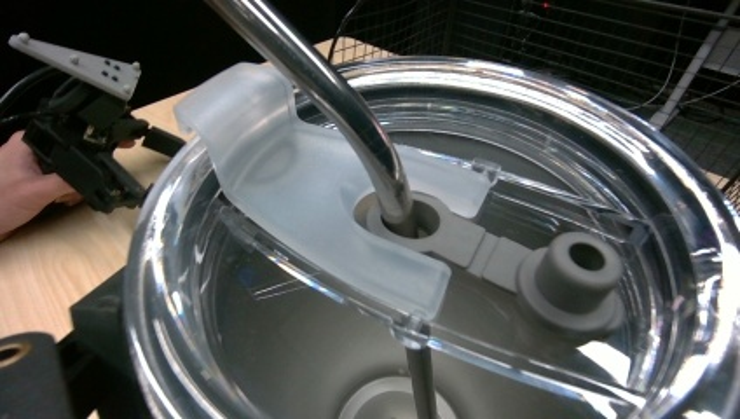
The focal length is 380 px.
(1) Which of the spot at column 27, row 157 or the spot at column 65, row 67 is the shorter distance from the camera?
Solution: the spot at column 65, row 67
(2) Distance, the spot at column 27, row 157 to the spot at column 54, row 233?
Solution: 7.2 cm
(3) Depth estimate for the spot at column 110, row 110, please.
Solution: 30.7 cm
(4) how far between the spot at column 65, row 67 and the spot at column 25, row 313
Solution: 18.9 cm
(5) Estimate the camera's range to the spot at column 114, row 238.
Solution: 34.7 cm
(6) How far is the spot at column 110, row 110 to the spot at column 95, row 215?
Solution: 12.0 cm
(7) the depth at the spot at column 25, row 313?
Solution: 29.1 cm
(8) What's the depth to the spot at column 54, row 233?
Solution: 34.9 cm
